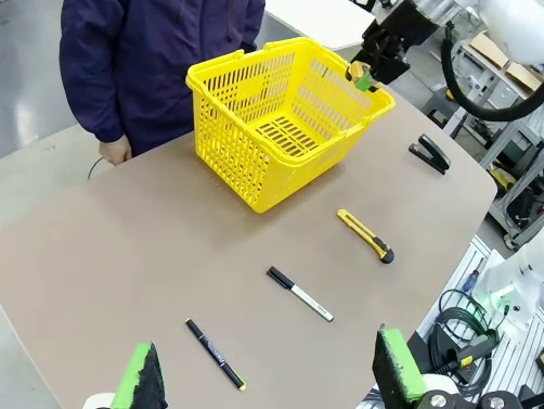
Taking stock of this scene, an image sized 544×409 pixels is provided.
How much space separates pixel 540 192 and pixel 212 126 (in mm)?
2746

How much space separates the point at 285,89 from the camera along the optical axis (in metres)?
0.874

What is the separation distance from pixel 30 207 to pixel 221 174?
1.252m

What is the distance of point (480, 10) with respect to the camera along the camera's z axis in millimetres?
459

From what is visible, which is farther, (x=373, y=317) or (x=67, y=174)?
(x=67, y=174)

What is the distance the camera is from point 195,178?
732 mm

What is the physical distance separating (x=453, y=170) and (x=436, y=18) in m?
0.610

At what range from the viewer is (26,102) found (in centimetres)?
188.7

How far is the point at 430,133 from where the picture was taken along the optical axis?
1.097 meters

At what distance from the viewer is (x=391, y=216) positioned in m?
0.833

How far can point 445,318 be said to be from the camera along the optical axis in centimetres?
88.4

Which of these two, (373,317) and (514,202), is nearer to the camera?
(373,317)

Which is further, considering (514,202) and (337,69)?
(514,202)

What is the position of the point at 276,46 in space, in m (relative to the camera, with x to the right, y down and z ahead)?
(0.014, -0.321, 0.756)

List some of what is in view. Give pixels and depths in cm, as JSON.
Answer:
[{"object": "worktop", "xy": [114, 254], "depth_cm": 59.2}]

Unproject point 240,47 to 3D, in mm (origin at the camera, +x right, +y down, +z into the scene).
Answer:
(-74, -391, 923)

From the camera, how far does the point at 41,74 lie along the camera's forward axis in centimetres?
205.8

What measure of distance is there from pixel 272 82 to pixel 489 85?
196.6 cm
